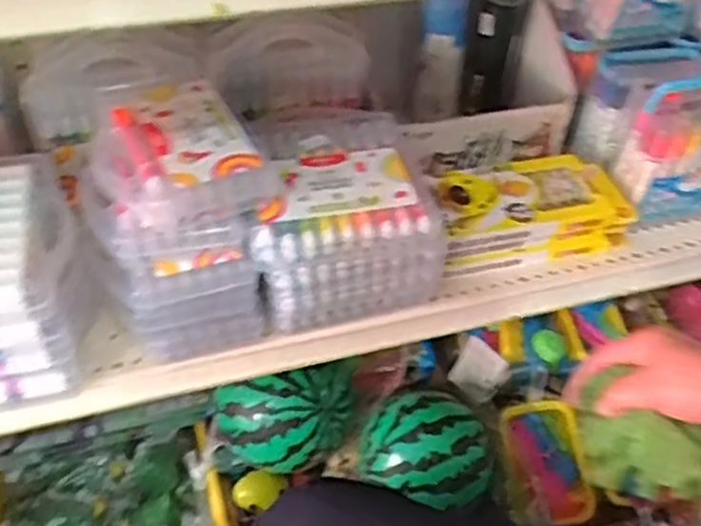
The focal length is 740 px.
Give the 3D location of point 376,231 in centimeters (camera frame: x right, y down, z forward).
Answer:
(2.0, -2.4, 55.9)

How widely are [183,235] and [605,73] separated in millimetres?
432

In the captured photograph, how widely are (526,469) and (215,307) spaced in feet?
1.568

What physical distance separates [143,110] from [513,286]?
0.358 metres

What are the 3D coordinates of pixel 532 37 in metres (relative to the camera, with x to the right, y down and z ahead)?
(0.190, -0.234, 0.773)

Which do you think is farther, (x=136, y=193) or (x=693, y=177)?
(x=693, y=177)

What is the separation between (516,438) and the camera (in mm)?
898

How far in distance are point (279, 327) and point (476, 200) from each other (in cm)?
21.4

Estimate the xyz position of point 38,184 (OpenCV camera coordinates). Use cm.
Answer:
(-24.3, -6.1, 57.9)

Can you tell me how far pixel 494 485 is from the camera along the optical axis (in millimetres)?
845

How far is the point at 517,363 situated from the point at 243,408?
0.355m

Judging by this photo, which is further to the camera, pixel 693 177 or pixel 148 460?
pixel 148 460

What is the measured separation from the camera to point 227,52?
64.0 cm

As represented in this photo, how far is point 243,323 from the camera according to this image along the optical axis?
603mm

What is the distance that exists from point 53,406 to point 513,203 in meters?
0.424

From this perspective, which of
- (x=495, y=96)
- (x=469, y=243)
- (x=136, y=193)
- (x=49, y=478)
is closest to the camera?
(x=136, y=193)

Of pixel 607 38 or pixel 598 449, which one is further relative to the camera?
pixel 607 38

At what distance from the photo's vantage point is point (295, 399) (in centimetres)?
84.2

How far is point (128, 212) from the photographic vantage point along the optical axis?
1.775 ft

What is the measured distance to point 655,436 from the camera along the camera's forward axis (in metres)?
0.499

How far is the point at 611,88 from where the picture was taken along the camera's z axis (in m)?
0.701

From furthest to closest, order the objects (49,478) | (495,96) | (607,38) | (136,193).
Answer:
(49,478), (495,96), (607,38), (136,193)

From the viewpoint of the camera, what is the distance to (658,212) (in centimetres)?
71.2
